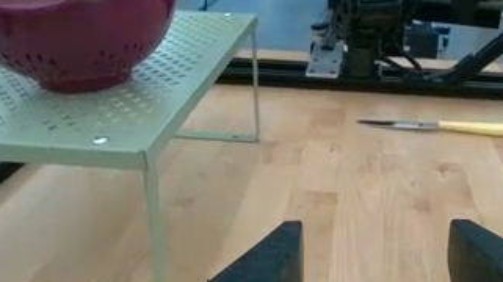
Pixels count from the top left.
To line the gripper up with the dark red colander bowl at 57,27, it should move 165 millimetres left and 23 millimetres up.
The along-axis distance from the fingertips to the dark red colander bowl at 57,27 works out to 197 millimetres.
